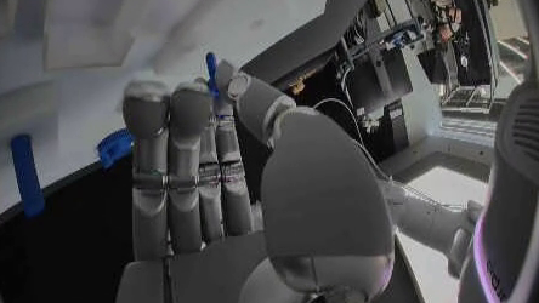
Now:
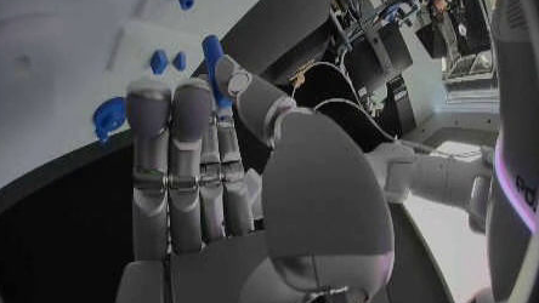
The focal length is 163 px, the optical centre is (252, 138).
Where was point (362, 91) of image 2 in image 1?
[360, 111]
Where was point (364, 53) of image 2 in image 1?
[366, 73]
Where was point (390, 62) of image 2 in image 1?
[390, 87]
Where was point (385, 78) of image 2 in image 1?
[384, 101]
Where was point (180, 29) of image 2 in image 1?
[195, 72]
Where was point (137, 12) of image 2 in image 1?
[152, 62]
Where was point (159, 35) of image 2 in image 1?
[173, 80]
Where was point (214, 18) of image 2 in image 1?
[231, 60]
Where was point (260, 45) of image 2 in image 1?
[269, 69]
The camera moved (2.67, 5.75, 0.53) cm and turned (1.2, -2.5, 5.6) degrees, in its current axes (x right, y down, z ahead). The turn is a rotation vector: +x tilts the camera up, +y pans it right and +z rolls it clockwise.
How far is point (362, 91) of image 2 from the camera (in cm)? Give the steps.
In image 1: (360, 111)
Lens distortion: too large to triangulate
Depth: about 108.8 cm
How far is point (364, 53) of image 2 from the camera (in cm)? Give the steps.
In image 1: (366, 73)
Lens distortion: too large to triangulate
Depth: about 102.5 cm
